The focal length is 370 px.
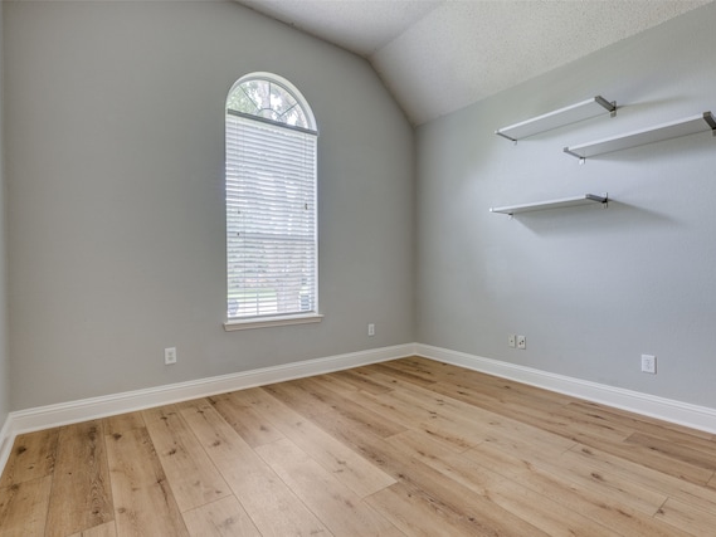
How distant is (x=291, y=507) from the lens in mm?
1474

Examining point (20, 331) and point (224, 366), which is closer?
point (20, 331)

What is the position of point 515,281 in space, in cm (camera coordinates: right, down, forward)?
(136, 11, 318)

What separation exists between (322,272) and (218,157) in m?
1.30

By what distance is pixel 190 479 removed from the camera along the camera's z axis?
166cm

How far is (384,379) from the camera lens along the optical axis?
3.18 metres

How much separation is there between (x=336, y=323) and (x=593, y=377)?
2103mm

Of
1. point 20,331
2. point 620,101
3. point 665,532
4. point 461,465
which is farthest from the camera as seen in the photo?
point 620,101

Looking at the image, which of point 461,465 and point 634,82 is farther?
point 634,82

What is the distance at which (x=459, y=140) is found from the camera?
363 cm

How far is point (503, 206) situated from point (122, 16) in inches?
124

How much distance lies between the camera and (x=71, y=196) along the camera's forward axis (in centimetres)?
228

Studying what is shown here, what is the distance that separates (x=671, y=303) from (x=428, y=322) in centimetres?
206

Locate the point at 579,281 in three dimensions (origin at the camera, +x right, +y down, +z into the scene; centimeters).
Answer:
(167, 9, 277)

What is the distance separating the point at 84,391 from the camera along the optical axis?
91.1 inches

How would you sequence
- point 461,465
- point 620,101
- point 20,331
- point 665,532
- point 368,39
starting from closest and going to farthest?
point 665,532, point 461,465, point 20,331, point 620,101, point 368,39

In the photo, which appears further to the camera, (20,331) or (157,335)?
(157,335)

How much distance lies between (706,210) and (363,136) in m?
2.69

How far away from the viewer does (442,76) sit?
11.3 feet

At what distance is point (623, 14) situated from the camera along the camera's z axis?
241 centimetres

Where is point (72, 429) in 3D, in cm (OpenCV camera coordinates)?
(-171, 96, 218)

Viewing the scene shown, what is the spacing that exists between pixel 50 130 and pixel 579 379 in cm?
395

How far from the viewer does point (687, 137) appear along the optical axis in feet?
7.42
